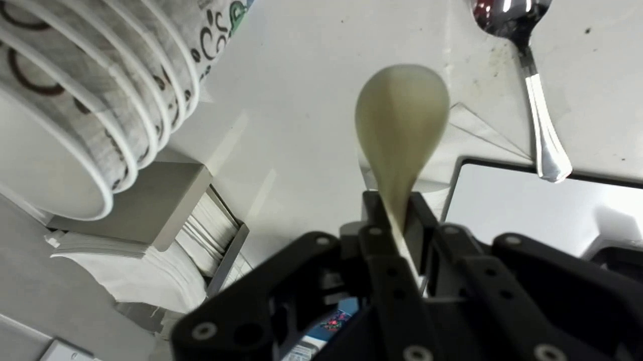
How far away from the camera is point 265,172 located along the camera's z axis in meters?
0.408

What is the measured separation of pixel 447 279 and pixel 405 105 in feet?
0.237

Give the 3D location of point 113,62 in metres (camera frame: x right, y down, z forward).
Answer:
(-0.075, -0.042, 0.130)

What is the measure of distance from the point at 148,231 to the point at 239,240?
149 mm

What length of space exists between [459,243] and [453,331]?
0.041 meters

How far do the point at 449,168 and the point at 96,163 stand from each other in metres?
0.267

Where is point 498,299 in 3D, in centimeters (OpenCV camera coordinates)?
(4.1, 2.8, 8.8)

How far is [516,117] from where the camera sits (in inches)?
10.41

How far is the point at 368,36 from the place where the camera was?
9.89 inches

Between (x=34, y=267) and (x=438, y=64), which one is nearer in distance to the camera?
(x=438, y=64)

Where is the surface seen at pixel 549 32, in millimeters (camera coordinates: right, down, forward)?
(132, -88, 217)

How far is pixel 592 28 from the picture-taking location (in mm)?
209

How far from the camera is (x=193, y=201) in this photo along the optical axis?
41.6 centimetres

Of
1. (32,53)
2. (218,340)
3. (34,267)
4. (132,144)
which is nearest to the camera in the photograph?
(218,340)

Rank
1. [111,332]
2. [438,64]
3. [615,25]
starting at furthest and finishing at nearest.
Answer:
1. [111,332]
2. [438,64]
3. [615,25]

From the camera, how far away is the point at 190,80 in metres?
0.171

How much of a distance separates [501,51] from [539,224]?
17.7cm

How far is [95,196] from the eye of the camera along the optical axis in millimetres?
149

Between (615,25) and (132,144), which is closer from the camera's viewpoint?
(132,144)

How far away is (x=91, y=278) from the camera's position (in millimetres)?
500

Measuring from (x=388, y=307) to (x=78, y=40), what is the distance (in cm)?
12.9

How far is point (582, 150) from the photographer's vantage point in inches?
10.56

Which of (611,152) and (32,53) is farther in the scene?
(611,152)
